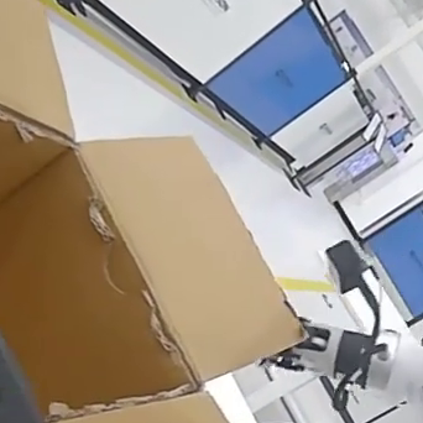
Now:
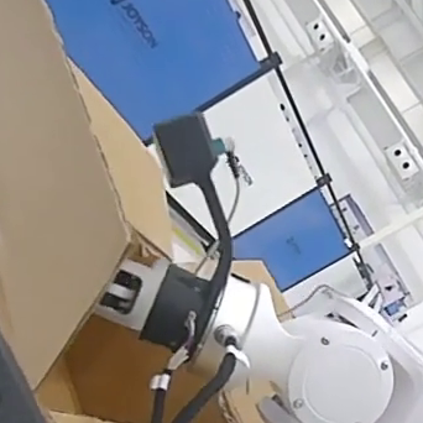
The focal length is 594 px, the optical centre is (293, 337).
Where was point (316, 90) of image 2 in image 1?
out of view
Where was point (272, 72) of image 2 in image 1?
out of view
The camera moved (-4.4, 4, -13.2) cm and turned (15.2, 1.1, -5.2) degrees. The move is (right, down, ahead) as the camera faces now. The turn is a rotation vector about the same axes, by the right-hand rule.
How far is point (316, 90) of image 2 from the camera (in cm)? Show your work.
Same point in image 1: out of view, so can't triangulate
Estimated depth ≈ 684.4 cm
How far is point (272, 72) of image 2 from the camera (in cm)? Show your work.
Same point in image 1: out of view, so can't triangulate
Estimated depth ≈ 353.8 cm
